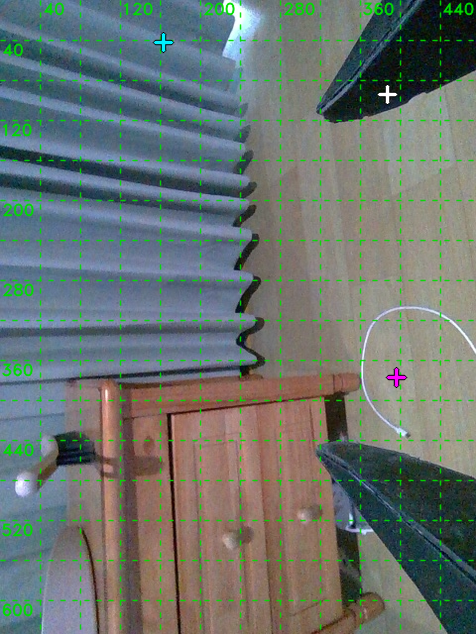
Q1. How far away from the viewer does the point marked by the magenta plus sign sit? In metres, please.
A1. 0.743 m

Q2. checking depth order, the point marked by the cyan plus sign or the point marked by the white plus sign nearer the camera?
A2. the point marked by the white plus sign

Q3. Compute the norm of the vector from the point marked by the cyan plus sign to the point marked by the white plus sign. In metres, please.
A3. 1.082 m

